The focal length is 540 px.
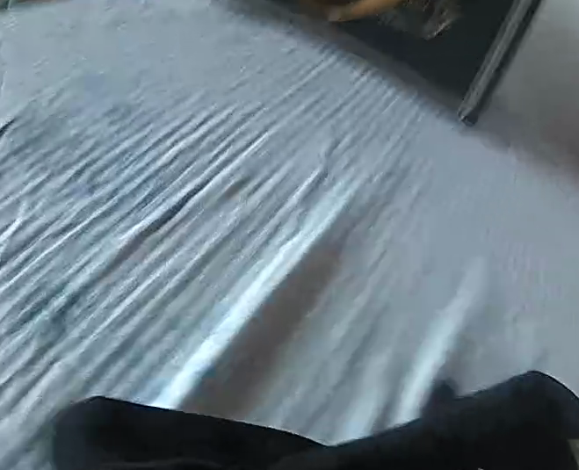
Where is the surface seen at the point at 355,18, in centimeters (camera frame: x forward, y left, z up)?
(45.4, -6.8, 19.6)

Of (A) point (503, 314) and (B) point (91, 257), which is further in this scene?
(A) point (503, 314)

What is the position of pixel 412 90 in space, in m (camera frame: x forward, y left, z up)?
(0.475, -0.117, 0.135)

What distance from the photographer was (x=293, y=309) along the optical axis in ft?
0.866

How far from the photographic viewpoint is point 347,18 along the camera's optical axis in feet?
1.500

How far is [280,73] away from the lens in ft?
1.413

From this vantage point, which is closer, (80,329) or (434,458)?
(434,458)

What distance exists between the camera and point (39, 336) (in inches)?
8.27

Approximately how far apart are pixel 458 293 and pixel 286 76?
0.220m

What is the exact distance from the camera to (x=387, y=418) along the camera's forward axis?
0.784 feet

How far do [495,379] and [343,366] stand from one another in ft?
0.320

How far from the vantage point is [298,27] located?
0.485 m

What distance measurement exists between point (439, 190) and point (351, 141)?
71 mm

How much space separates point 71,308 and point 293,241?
0.414 ft

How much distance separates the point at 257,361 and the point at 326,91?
10.43 inches

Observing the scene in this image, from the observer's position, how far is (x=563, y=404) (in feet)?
0.743

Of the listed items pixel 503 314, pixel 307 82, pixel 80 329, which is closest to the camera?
pixel 80 329

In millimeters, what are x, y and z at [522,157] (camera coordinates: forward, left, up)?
(483, -226, 85)

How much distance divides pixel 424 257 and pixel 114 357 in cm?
19.8

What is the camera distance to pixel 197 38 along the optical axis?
0.438 meters

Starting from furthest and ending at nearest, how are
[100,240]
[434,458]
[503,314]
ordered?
[503,314], [100,240], [434,458]

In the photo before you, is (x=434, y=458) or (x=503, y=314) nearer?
(x=434, y=458)

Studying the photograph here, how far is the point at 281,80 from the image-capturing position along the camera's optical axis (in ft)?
1.383
